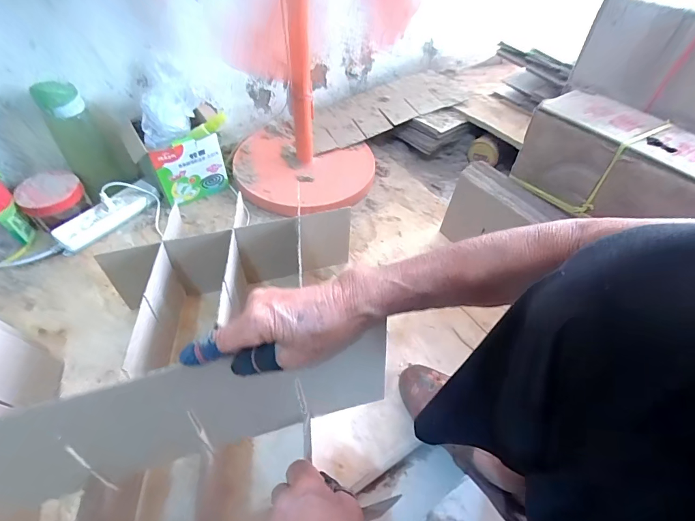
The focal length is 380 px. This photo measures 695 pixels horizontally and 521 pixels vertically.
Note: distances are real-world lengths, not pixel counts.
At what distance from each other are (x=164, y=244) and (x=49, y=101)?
341 millimetres

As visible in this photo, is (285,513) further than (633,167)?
No

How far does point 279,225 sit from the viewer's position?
593 millimetres

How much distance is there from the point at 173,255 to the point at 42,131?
40.6 centimetres

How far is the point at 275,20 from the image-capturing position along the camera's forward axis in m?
0.747

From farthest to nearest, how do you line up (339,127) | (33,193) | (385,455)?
(339,127), (33,193), (385,455)

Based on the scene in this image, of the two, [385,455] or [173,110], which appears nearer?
[385,455]

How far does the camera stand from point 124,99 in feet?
2.456

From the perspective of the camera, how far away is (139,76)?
736 mm

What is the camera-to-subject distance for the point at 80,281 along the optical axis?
66.3 cm

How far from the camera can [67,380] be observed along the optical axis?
55.3cm

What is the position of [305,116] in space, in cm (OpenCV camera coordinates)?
(-8.5, -29.3, 77.7)

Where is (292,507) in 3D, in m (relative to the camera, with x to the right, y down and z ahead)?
(-0.043, 0.194, 0.301)

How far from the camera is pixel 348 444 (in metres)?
0.504

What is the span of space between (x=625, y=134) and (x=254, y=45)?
0.700 meters

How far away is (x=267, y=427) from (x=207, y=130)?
1.844 ft

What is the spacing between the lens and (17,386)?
0.467 m

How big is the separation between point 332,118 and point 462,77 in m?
0.466

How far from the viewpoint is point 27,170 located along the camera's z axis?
2.466 ft

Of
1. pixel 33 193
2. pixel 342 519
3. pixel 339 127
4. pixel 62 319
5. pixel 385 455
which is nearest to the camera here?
pixel 342 519

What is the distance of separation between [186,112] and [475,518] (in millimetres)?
897

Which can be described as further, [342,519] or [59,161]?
[59,161]

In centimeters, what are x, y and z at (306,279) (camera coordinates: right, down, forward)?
(-7.3, 3.5, 68.7)
